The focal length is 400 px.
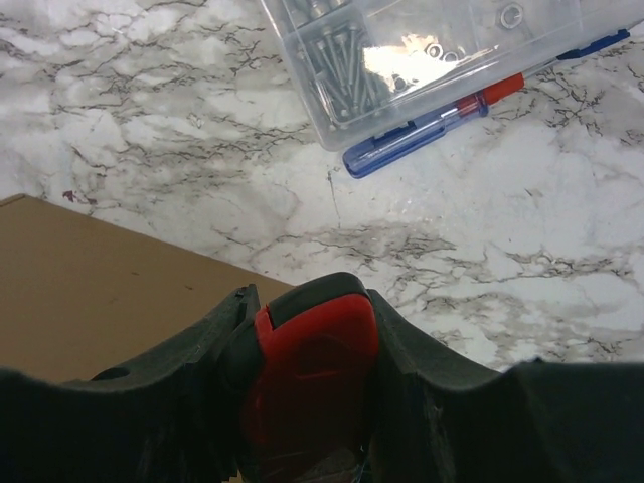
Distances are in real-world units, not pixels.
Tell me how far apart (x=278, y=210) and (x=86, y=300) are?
0.447ft

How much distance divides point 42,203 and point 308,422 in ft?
0.953

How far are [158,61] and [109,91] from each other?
1.59 inches

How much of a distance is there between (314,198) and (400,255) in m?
0.080

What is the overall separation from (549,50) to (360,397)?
0.211m

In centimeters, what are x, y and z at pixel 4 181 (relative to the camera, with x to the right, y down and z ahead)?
(-23.7, -4.6, 28.8)

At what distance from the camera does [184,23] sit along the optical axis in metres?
0.245

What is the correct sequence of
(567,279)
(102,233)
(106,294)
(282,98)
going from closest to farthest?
(106,294), (282,98), (102,233), (567,279)

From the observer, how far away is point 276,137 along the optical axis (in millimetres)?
272

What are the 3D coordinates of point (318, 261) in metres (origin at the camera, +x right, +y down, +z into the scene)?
(-0.005, 0.013, 0.310)

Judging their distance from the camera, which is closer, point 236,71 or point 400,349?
point 400,349

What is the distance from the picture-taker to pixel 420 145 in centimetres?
25.6

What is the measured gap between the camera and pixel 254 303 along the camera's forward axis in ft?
0.405

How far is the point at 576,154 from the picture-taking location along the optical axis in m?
0.273

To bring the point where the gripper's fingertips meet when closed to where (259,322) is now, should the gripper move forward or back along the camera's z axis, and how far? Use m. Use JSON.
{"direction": "back", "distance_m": 0.056}

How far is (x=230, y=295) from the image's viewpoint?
130 mm

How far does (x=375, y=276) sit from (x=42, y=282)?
0.223 meters

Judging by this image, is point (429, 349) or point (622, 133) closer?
point (429, 349)

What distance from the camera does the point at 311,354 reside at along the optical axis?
90mm

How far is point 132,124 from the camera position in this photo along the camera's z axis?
0.885ft

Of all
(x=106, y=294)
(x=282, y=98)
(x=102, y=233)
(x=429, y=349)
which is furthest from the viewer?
(x=102, y=233)

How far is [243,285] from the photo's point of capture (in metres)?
0.297

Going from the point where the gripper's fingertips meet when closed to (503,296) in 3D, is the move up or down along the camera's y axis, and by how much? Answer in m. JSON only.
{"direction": "down", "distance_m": 0.023}

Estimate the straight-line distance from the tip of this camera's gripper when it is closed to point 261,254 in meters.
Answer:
0.166

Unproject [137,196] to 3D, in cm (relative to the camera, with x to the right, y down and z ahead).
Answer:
(-13.9, -3.5, 29.1)

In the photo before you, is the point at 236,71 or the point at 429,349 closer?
the point at 429,349

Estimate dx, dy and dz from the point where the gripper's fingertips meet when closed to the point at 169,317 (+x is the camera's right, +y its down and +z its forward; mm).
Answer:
(-89, 25, 90)
